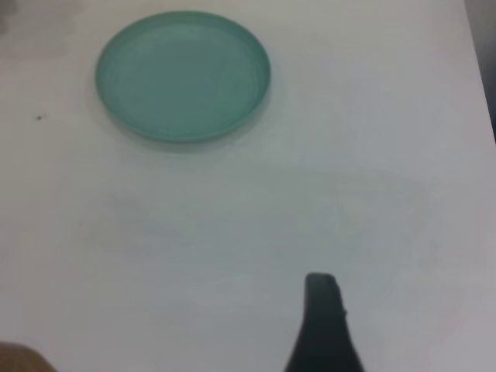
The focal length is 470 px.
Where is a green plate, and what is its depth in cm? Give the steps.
Location: (183, 77)
Edge pixels: (96, 77), (270, 77)
Size in pixels = 270 - 96 = 174 px
True size ≈ 20.3 cm
Distance from the camera = focal length * true size / size in pixels = 470 * 20.3 / 174 = 54.8 cm
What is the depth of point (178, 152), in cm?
51.4
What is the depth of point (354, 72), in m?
0.580
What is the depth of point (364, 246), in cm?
46.1
